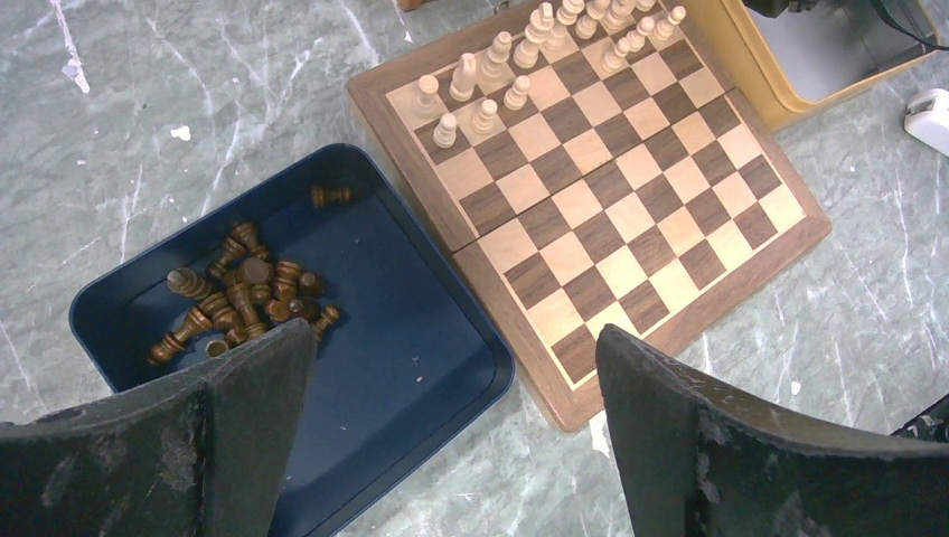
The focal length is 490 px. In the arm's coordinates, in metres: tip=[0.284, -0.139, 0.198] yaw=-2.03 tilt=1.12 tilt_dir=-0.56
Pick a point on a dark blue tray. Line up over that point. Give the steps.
Dark blue tray: pixel (413, 363)
Going straight down, the gripper lands at: (408, 357)
Offset right in the picture ~ 0.003 m
Offset up in the picture ~ -0.004 m
Picture right, in the arm's axes = (cos(yaw), sin(yaw)) = (cos(-2.03), sin(-2.03)) = (-0.443, -0.896)
Picture up, in the arm's axes = (-sin(yaw), cos(yaw)) = (0.896, -0.443)
Move = offset right * picture right + offset up * picture up = 0.003 * (-0.443, -0.896) + (-0.004) * (0.896, -0.443) = (-0.005, -0.001) m
Target = tip + move = (0.284, -0.139) + (-0.005, -0.001) = (0.279, -0.140) m
Distance to move = sqrt((-0.005)**2 + (-0.001)**2) = 0.005 m
Lined up before moving (within 0.02 m)? 0.005 < 0.02, so yes
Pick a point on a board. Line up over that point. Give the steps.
Board: pixel (623, 209)
Going straight down, the gripper lands at: (408, 357)
Offset right in the picture ~ 0.153 m
Offset up in the picture ~ 0.110 m
Picture right, in the arm's axes = (cos(yaw), sin(yaw)) = (cos(-2.03), sin(-2.03)) = (-0.443, -0.896)
Picture up, in the arm's axes = (-sin(yaw), cos(yaw)) = (0.896, -0.443)
Move = offset right * picture right + offset up * picture up = 0.153 * (-0.443, -0.896) + 0.110 * (0.896, -0.443) = (0.031, -0.186) m
Target = tip + move = (0.284, -0.139) + (0.031, -0.186) = (0.315, -0.325) m
Distance to move = sqrt(0.031**2 + (-0.186)**2) = 0.189 m
Lined up before moving (within 0.02 m)? 0.189 >= 0.02, so no
